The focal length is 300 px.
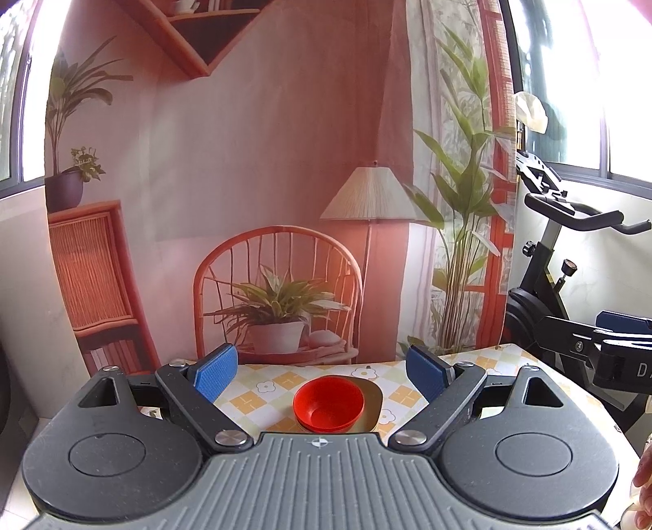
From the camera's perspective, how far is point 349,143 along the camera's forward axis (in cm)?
61.6

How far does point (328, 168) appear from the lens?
62.5 cm

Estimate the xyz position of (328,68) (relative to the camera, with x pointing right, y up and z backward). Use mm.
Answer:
(18, 447, -548)

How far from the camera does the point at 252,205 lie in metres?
0.612

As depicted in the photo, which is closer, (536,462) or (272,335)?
(536,462)

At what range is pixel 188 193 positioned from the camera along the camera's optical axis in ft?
1.859

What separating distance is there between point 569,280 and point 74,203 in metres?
1.605

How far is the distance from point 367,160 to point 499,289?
584 mm

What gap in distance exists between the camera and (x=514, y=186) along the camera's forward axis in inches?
29.77

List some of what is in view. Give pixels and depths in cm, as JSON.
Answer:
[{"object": "checkered tablecloth", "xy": [261, 391], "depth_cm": 60.2}, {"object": "red bowl", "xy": [328, 401], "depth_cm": 51.4}, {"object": "olive-green plate", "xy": [373, 401], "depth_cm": 51.0}, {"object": "exercise bike", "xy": [538, 270], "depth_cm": 82.2}]

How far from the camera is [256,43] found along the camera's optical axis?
0.490 meters

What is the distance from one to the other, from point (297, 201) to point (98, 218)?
44.5cm

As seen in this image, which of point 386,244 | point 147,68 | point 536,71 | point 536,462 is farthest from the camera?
point 536,71

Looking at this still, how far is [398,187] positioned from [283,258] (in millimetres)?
315

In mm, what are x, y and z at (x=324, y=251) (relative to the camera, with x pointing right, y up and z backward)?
(10, 54, -695)

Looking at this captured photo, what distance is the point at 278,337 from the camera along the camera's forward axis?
2.504ft

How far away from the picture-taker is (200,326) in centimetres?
69.9

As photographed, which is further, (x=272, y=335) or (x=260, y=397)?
(x=272, y=335)
